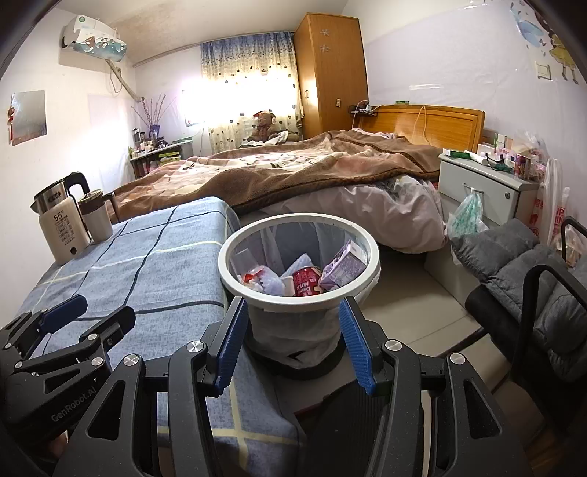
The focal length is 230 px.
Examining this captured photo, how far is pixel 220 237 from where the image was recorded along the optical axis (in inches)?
16.16

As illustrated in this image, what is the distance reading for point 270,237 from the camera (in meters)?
0.432

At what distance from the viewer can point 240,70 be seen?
2121mm

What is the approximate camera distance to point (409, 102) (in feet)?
4.262

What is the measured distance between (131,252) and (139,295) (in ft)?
0.561

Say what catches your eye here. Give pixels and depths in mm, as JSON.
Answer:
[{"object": "trash bin", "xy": [299, 290], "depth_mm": 336}]

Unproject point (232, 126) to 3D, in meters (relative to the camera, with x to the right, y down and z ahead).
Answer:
(-0.738, -1.496, 2.453)

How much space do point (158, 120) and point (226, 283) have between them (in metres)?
3.044

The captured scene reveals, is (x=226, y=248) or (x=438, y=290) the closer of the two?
(x=226, y=248)

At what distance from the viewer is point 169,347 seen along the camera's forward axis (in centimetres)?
19.3

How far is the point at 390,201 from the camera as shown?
0.777 m

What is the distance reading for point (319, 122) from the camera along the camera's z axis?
1969 mm

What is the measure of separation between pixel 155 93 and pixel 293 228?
3049 millimetres

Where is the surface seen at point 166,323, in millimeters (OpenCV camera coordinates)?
(-145, 89, 222)

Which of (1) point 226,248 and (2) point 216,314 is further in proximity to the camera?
(1) point 226,248

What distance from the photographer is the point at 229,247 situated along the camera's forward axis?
0.352m

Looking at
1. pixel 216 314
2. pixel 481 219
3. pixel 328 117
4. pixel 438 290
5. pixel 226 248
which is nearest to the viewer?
pixel 216 314

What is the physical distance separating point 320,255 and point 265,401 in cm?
29.0
